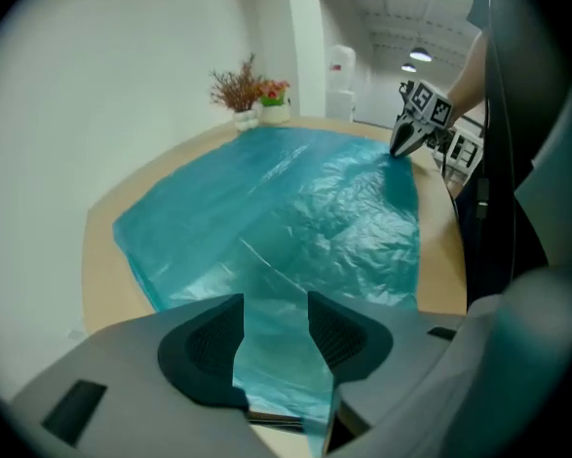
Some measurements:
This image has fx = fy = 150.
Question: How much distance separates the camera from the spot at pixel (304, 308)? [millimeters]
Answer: 135 mm

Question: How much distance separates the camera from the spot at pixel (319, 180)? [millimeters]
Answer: 260 mm

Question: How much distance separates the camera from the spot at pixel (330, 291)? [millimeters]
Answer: 144 mm

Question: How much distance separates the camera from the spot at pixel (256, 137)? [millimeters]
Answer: 449 mm

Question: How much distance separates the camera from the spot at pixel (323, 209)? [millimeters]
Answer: 214 mm

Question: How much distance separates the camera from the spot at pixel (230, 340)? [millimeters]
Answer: 75 mm

